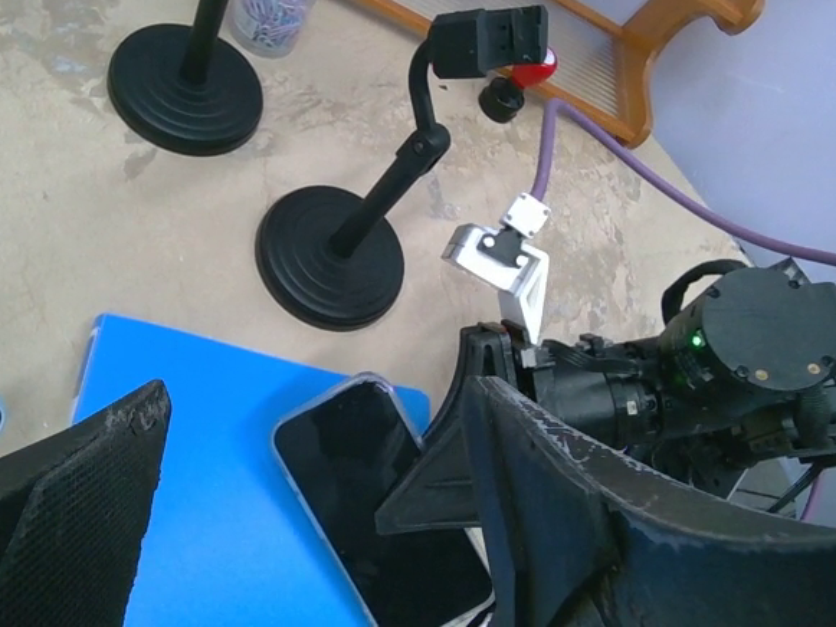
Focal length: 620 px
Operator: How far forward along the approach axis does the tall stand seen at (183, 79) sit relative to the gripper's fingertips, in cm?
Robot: 32.9cm
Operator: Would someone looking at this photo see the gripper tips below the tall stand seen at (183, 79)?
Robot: yes
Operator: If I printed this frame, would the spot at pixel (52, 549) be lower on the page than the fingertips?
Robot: yes
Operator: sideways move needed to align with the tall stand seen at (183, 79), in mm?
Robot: 119mm to the left
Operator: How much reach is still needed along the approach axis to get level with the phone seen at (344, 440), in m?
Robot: 0.109m
